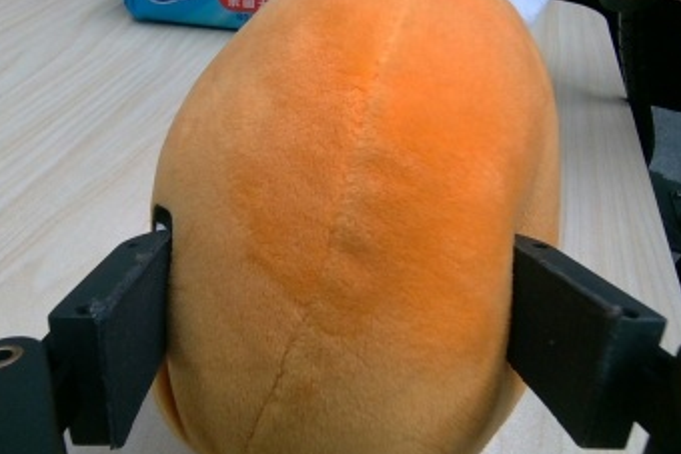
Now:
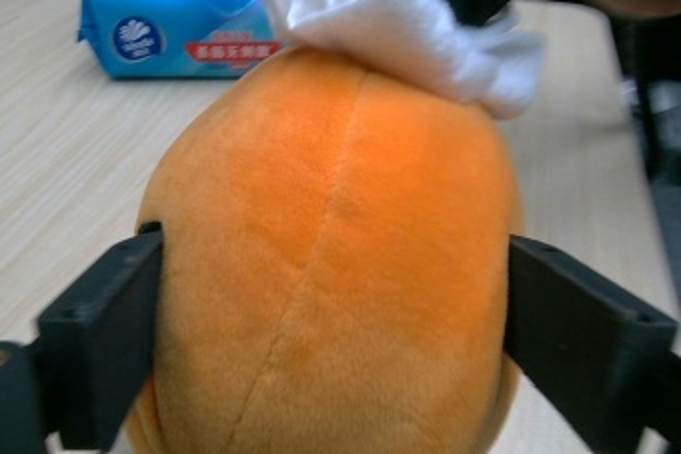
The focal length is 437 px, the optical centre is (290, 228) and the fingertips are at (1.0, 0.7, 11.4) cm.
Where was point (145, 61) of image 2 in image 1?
[173, 3]
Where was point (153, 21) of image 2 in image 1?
out of view
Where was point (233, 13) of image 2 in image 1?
out of view
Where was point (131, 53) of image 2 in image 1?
out of view
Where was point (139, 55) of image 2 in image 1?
out of view
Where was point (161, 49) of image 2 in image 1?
out of view
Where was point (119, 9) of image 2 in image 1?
out of view
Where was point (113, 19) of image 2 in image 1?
out of view
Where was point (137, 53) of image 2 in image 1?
out of view
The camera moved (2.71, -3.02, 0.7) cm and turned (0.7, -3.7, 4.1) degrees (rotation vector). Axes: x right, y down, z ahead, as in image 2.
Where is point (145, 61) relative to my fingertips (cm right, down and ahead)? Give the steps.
Match in image 1: (173, 3)
Lens distortion: small
Without the rotation = (173, 3) rotated by (-0.7, 3.7, -4.1) degrees = (188, 21)
Parallax in x = 188 − 145 = 43 px
Pixels from centre = 188 − 290 = -102 px
Depth = (focal length × move right − pixels from centre × move ahead) / parallax = (437 × 2.71 − (-102) × 0.7) / 43 = (1184.27 − (-71.4)) / 43 = 1255.67 / 43 = 29.2 cm
Right of the camera ≈ -9.8 cm
Down from the camera ≈ -11.3 cm
Offset = (right, down, depth) − fingertips = (-9.8, -11.3, 29.2) − (1.0, 0.7, 11.4) = (-10.8, -12.0, 17.8) cm
Would the fingertips close on that exact spot? no
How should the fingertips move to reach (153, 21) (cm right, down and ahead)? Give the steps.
Match in image 1: out of view, so can't triangulate
Estimated depth ≈ 26.9 cm
Right of the camera ≈ -8.5 cm
Down from the camera ≈ -12.9 cm
Offset = (right, down, depth) − fingertips = (-8.5, -12.9, 26.9) − (1.0, 0.7, 11.4) = (-9.5, -13.6, 15.5) cm
Would the fingertips close on that exact spot? no
